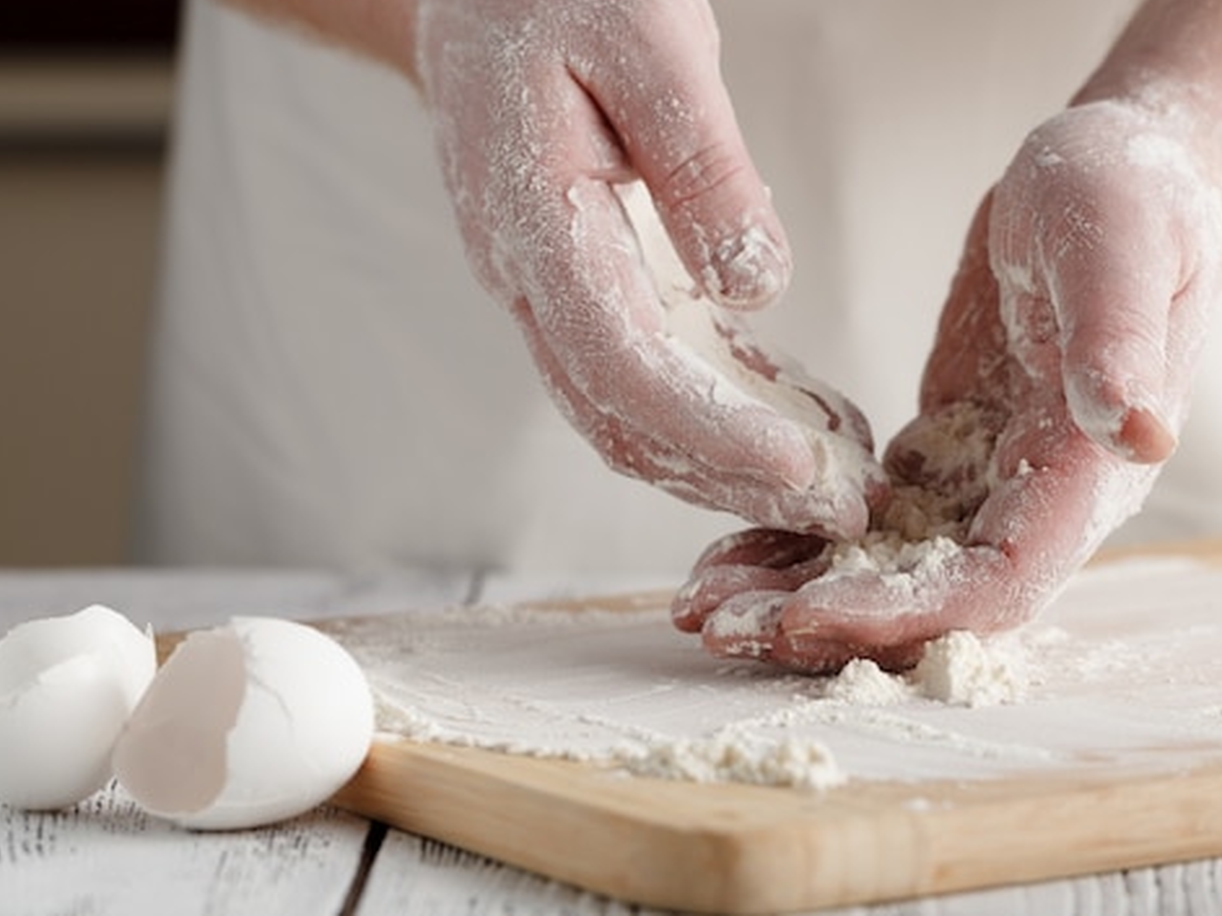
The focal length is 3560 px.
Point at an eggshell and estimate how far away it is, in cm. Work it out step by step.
Pixel: (247, 727)
Endpoints: (120, 779), (364, 678)
Apparent span = sqrt((364 - 120)^2 + (779 - 678)^2) = 264 px
Physical span: about 4.7 cm
Distance from the camera = focal length * physical span / apparent span = 3560 * 4.7 / 264 = 63.4 cm
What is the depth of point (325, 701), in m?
0.636
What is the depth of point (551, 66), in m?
0.727
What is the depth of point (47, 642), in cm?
64.3
